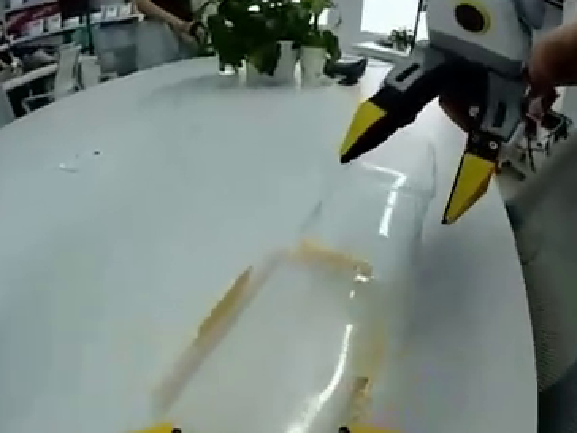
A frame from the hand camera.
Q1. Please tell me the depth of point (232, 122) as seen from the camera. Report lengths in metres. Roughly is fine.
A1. Around 0.58 metres.

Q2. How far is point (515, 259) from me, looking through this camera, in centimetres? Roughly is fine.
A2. Around 32 centimetres.

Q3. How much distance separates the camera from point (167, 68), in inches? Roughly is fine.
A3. Around 46 inches.

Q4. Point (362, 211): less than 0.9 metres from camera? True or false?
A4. True.

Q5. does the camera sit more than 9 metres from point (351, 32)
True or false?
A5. False.

